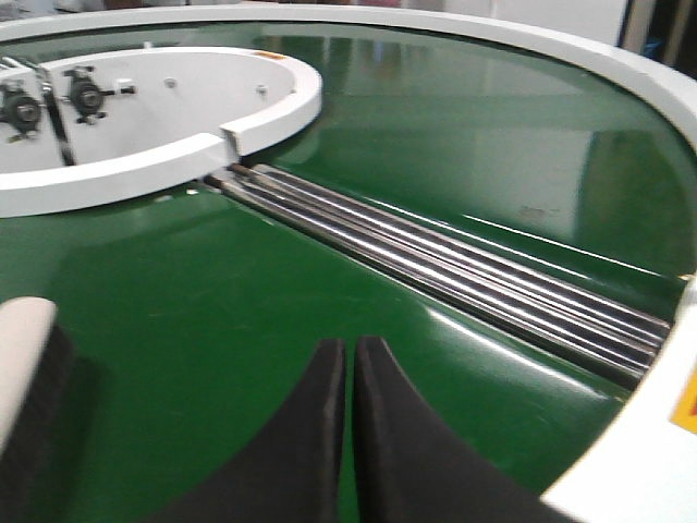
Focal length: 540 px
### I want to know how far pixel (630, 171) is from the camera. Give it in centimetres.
62.7

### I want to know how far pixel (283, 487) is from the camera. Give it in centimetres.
6.7

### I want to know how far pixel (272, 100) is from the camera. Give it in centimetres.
97.4

